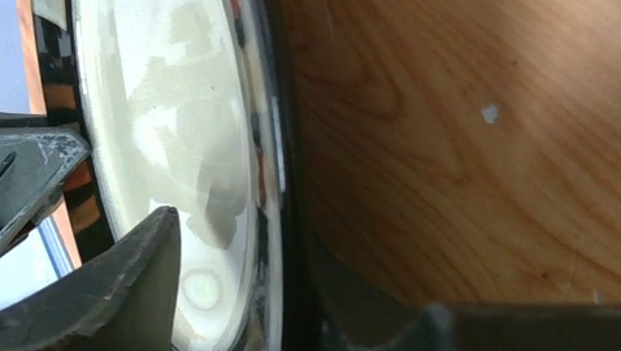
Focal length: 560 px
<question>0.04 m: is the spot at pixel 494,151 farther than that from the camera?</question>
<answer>Yes</answer>
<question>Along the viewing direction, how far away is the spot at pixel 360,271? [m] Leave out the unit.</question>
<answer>0.13</answer>
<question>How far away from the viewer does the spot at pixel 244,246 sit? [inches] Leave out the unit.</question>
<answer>6</answer>
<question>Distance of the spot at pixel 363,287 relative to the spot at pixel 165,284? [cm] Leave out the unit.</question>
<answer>4</answer>
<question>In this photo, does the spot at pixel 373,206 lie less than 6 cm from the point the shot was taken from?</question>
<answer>No</answer>
